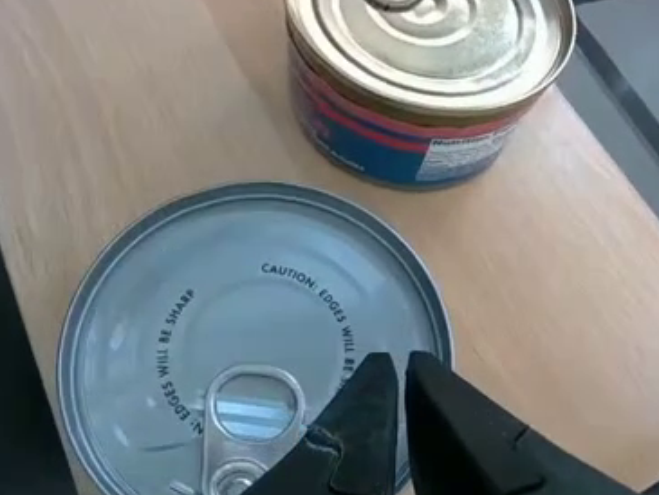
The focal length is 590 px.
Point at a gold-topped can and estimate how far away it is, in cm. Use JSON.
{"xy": [432, 42], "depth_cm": 16.5}
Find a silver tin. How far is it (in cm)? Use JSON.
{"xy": [259, 284], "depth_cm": 13.5}
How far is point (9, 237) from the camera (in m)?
0.17
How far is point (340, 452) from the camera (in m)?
0.07
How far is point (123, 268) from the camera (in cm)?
12.9
